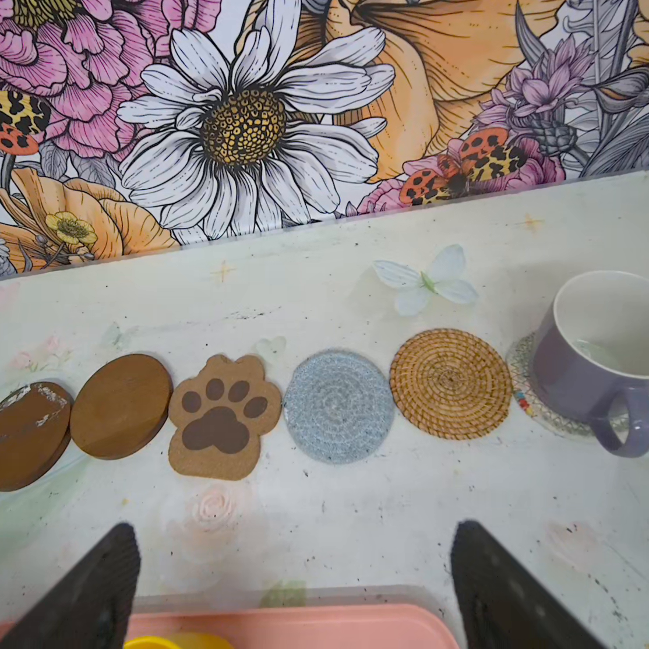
How far forward along the approach axis does the brown disc coaster located at x=451, y=380 sit relative to the gripper's fingertips? That'd be 24.1 centimetres.
Which way is the brown disc coaster located at x=451, y=380 from the fingertips, left or right, and how far? 15.1 centimetres right or so.
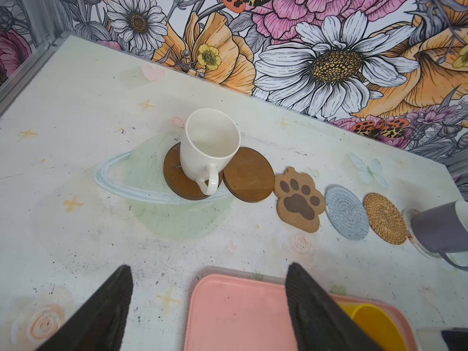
How far forward along the approach axis does the brown disc coaster located at x=182, y=185 sit relative to the gripper's fingertips? That'd be 23.7 centimetres.
Which way is the grey woven coaster located at x=346, y=212 from the fingertips, left or right, and how far? 29.0 centimetres right or so.
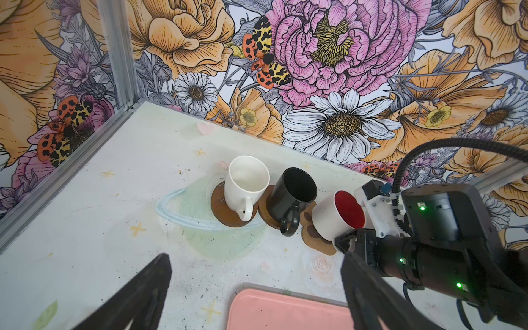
How far forward along the approach axis does the brown coaster located at x=226, y=216 sit relative to the gripper's fingertips? That'd be 24.5 centimetres.
Which way is the brown coaster located at x=226, y=216 from the fingertips, left or right, and how far? 6.3 centimetres left or so.
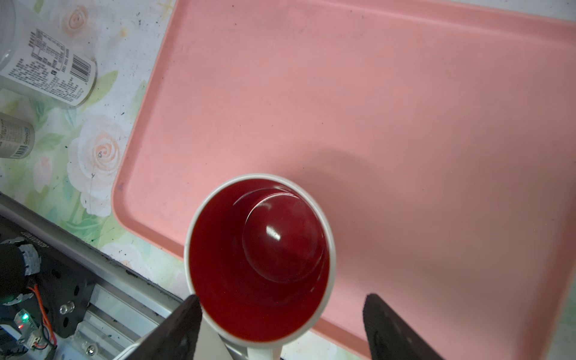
How far forward along the approach axis does the red-lined mug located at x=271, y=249 sit relative to the gripper's fingertips? That'd be 7.1 centimetres.
Which way is the red-lined mug from the fingertips, left or right, and how far? 0.8 centimetres left or so.
